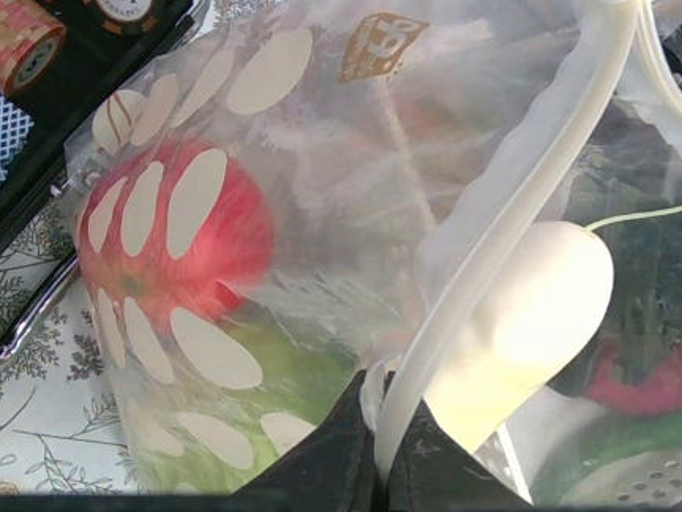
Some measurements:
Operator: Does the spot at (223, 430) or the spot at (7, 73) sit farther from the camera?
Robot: The spot at (7, 73) is more distant.
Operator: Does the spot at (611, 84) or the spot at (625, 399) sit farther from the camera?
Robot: The spot at (625, 399) is more distant.
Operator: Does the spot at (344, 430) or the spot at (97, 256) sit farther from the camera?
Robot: The spot at (97, 256) is more distant.
